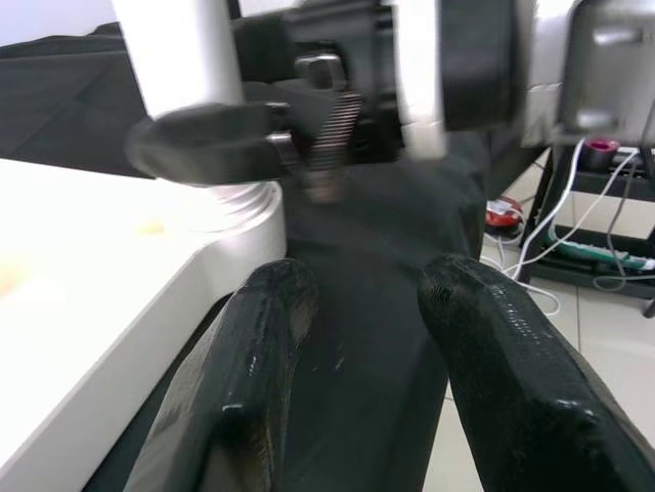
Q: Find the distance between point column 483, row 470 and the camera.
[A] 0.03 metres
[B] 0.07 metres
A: [B]
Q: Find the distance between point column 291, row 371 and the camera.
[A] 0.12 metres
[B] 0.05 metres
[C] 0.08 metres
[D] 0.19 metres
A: [C]
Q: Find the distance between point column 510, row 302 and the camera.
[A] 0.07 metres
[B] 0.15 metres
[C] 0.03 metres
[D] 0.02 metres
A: [A]
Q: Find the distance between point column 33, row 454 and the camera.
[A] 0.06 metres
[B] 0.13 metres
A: [B]
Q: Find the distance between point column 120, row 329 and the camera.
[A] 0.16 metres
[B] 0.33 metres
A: [A]
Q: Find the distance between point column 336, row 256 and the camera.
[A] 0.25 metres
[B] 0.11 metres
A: [A]
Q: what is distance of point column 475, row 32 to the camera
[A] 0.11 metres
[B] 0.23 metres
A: [A]
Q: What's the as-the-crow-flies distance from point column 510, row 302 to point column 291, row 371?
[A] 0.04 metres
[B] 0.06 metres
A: [A]
